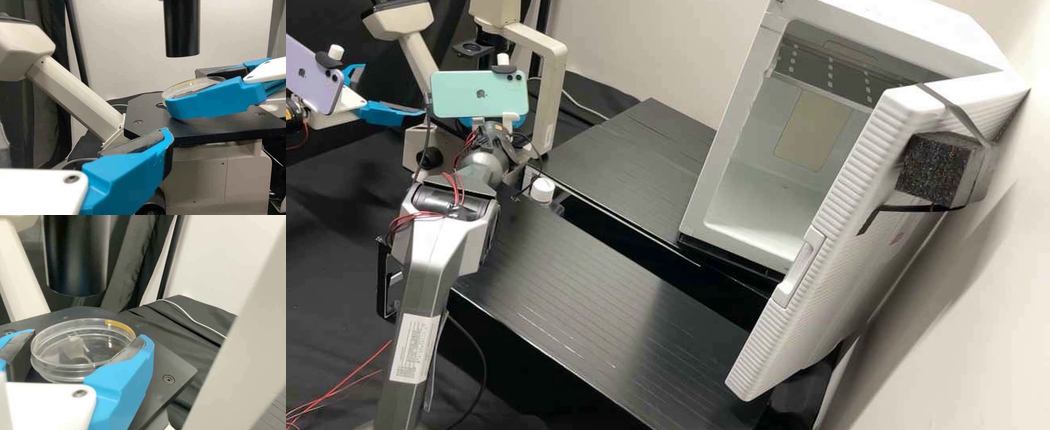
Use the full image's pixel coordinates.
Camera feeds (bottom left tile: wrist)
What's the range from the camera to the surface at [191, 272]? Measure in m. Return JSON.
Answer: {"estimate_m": 0.868}
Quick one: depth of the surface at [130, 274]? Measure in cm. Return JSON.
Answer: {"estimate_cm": 102.4}
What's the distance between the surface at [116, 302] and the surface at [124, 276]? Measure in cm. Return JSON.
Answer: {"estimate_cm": 14.8}
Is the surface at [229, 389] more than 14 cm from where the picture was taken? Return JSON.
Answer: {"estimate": false}
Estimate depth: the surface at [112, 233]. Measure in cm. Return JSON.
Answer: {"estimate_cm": 89.6}
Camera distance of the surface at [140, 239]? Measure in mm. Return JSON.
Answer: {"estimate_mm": 934}
